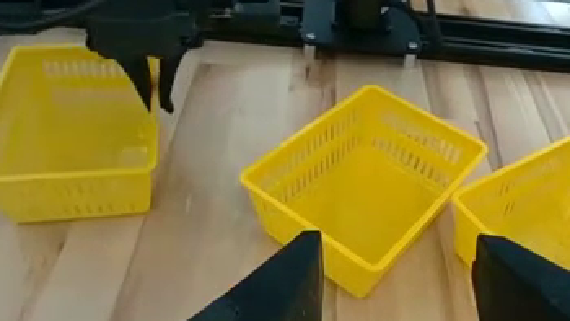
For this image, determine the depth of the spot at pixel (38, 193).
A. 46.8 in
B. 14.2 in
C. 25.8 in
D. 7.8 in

B

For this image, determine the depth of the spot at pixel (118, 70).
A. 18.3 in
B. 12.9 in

A

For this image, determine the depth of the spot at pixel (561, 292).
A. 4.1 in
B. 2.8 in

B

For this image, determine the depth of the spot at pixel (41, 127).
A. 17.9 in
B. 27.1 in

A

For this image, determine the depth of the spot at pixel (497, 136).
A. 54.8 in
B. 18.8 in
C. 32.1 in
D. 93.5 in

B

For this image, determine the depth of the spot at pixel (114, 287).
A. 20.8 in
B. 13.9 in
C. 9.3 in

B

